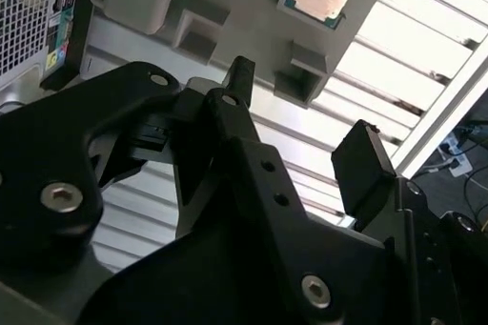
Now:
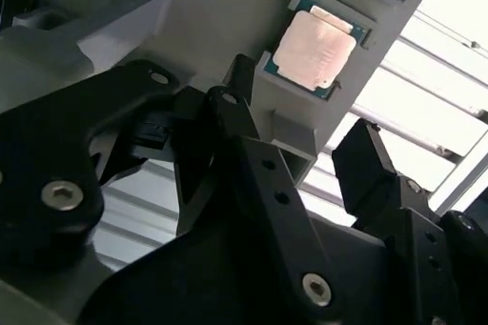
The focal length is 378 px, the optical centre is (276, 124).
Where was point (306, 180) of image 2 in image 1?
[317, 100]
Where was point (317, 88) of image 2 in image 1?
[327, 18]
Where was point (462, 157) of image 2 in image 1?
[450, 80]
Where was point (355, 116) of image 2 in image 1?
[359, 45]
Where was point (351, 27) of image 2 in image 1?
out of view
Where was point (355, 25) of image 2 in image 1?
out of view
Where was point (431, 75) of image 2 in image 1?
[421, 8]
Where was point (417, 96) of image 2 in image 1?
[411, 27]
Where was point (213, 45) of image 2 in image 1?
out of view
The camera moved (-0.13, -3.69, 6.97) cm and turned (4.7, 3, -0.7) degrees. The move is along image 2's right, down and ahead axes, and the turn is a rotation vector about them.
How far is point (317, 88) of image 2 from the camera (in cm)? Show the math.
Match in image 1: (327, 18)
Lens distortion: small
With the camera's turn undone = (327, 18) rotated by (-4.7, -3, 0.7) degrees = (307, 52)
Parallax in y = 52 − 88 = -36 px
Pixels from centre = 52 − 124 = -72 px
Depth = (focal length × move down − pixels from centre × move ahead) ÷ parallax = (378 × (-3.69) − (-72) × 6.97) ÷ (-36) = (-1394.82 − (-501.84)) ÷ (-36) = -892.98 ÷ (-36) = 24.8 cm
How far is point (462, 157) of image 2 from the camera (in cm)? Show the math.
Match in image 1: (450, 80)
Lens distortion: small
With the camera's turn undone = (450, 80) rotated by (-4.7, -3, 0.7) degrees = (426, 114)
Parallax in y = 114 − 157 = -43 px
Pixels from centre = 114 − 124 = -10 px
Depth = (focal length × move down − pixels from centre × move ahead) ÷ parallax = (378 × (-3.69) − (-10) × 6.97) ÷ (-43) = (-1394.82 − (-69.7)) ÷ (-43) = -1325.12 ÷ (-43) = 30.8 cm
